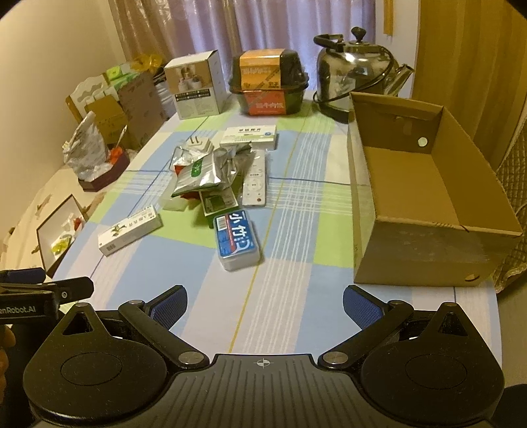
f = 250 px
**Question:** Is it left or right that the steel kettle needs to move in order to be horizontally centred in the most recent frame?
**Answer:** Left.

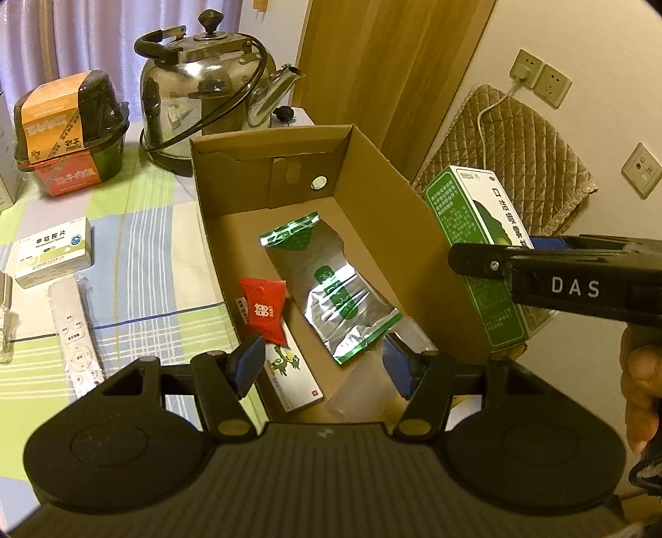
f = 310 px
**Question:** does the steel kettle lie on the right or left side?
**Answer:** Left.

